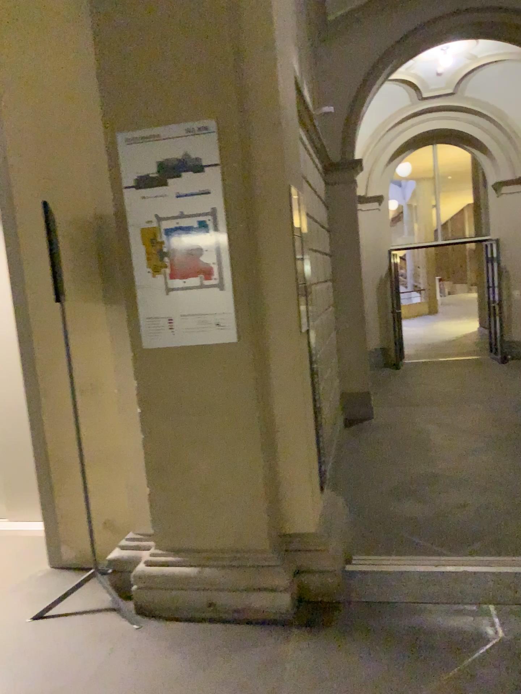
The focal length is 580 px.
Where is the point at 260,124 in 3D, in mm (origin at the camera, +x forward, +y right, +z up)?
(2436, 5, 908)

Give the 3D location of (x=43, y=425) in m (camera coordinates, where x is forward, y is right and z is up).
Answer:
(2.99, -1.12, -0.45)

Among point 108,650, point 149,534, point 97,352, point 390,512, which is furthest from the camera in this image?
point 390,512

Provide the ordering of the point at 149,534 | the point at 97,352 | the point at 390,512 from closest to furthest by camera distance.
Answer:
the point at 149,534 < the point at 97,352 < the point at 390,512

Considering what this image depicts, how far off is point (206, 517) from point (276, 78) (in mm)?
1938

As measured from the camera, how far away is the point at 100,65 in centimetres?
243

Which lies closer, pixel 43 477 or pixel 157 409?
pixel 157 409

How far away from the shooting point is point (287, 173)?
2.53m

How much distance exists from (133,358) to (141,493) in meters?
0.72

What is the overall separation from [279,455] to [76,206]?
1.51 meters

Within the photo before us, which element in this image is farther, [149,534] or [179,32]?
[149,534]

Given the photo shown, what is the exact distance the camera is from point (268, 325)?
99.3 inches

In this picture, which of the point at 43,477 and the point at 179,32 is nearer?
the point at 179,32

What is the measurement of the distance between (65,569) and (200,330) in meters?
1.61

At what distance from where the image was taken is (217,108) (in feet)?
7.58

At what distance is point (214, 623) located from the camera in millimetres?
2438

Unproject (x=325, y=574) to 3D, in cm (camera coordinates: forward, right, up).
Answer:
(259, 30, -106)

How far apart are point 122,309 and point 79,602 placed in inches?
54.8

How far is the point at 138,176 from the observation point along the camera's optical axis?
2408 mm

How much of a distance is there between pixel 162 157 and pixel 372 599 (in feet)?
6.86

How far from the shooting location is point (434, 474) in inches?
195

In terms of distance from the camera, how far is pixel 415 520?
4129mm

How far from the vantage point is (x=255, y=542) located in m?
2.52
